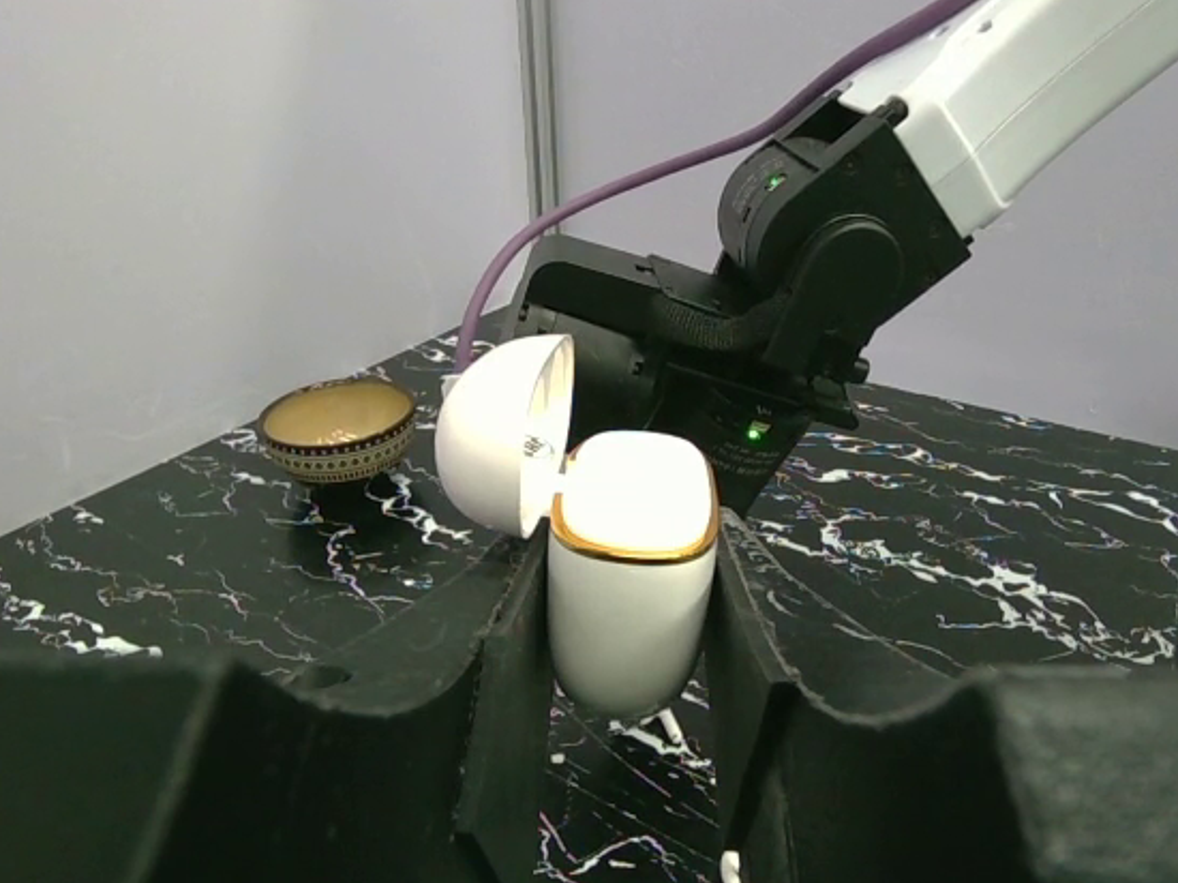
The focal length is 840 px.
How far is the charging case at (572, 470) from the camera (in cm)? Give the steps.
Actual span ≈ 5.4 cm
Endpoints: (499, 347), (691, 670)
Span in the image = √((691 − 499)² + (670 − 347)²) = 376 px
Depth = focal length × actual span / span in the image = 840 × 5.4 / 376 = 12.1 cm
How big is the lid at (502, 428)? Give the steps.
Actual span ≈ 2.9 cm
Endpoints: (486, 526), (517, 338)
Span in the image = √((517 − 486)² + (526 − 338)²) = 191 px
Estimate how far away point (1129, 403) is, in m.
0.752
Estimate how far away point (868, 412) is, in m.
0.739
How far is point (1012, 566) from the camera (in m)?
0.543
